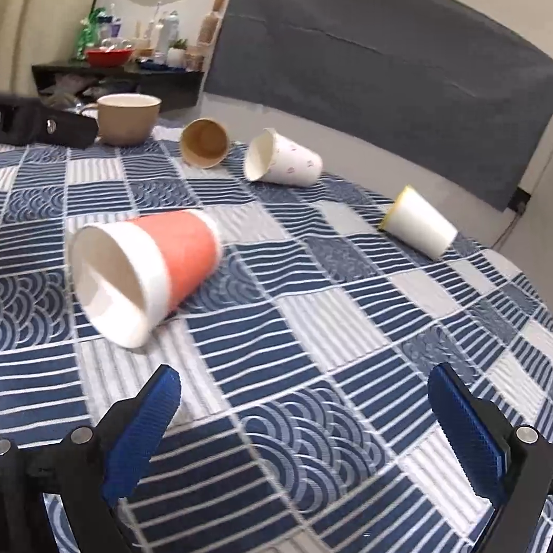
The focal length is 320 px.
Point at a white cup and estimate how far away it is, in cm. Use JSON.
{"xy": [275, 157], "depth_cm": 38.1}
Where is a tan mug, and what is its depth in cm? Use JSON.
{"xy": [126, 117], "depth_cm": 36.3}
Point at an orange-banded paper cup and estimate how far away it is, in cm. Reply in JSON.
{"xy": [135, 269], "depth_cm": 14.3}
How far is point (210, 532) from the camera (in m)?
0.11
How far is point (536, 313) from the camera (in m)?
0.41
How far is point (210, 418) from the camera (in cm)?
16.0
